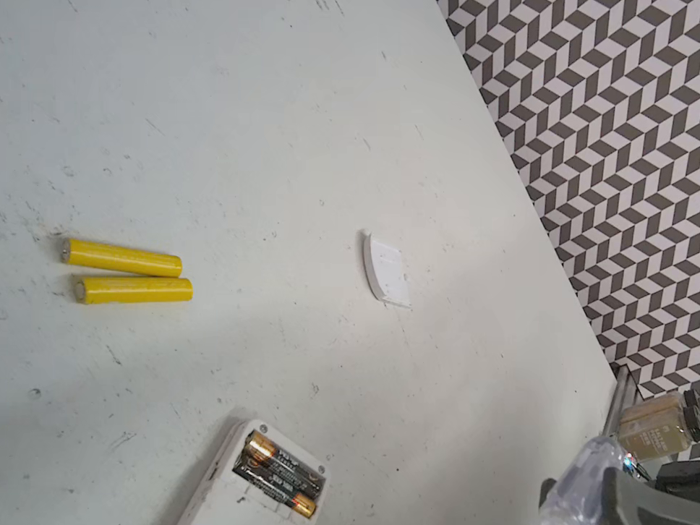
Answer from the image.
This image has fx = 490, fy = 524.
the surface at column 85, row 464 depth	21 centimeters
the surface at column 11, row 292 depth estimate	22 centimeters
direct distance the surface at column 11, row 292–the surface at column 323, row 264	16 centimeters
